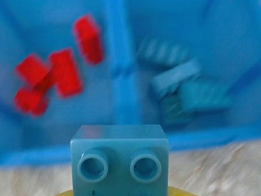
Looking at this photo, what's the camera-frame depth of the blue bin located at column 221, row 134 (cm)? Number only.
24.8
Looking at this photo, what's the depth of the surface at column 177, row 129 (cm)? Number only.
30.3
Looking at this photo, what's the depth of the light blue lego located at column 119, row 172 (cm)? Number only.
7.0
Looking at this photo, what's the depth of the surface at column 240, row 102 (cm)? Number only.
28.1
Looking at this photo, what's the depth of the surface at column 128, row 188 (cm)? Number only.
7.1
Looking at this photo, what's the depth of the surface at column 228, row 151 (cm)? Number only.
29.7
